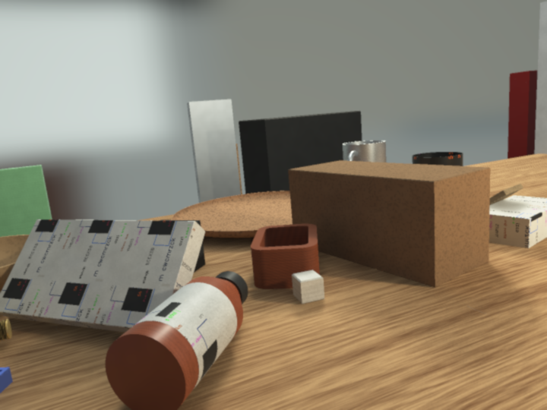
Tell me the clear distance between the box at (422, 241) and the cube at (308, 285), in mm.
77 mm.
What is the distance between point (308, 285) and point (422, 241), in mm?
108 mm.
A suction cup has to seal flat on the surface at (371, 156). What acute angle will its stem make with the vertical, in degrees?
90 deg.
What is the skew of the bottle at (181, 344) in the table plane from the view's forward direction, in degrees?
18 deg.
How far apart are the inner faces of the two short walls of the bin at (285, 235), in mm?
71 mm.
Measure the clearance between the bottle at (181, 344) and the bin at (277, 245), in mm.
59 mm.
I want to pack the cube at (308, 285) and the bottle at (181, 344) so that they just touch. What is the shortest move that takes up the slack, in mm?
47 mm.
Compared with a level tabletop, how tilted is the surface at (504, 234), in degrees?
90 deg.
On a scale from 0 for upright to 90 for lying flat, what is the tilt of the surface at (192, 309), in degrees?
61 deg.
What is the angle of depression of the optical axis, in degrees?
12 deg.
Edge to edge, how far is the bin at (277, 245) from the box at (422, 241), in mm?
16 mm.
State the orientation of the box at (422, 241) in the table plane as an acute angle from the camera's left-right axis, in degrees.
55 deg.
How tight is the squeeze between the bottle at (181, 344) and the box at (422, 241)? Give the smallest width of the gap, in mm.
148 mm.
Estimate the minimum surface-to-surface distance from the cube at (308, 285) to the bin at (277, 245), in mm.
11 mm.
